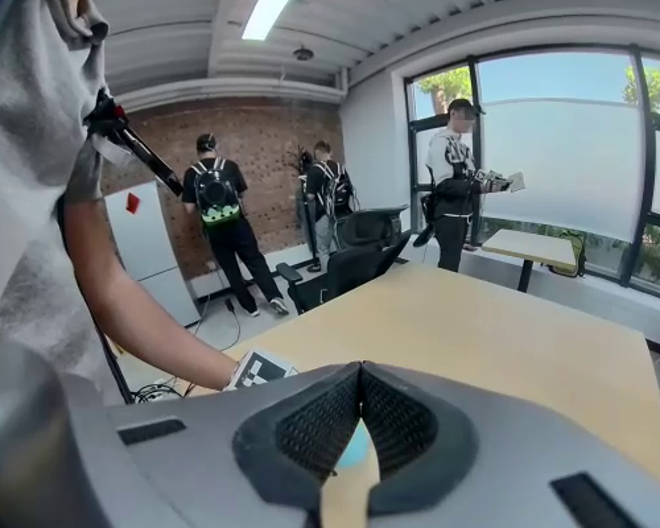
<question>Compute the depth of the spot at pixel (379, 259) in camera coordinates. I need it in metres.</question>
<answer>0.973 m</answer>
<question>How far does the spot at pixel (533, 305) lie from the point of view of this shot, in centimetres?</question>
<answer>45.5 cm</answer>
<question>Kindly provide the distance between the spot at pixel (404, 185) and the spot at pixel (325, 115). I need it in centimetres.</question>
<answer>155.0 cm</answer>
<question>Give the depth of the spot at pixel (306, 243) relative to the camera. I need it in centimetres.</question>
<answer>293.3 cm</answer>
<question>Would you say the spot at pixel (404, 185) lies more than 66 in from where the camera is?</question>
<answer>yes</answer>
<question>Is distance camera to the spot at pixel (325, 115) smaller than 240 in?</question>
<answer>yes</answer>
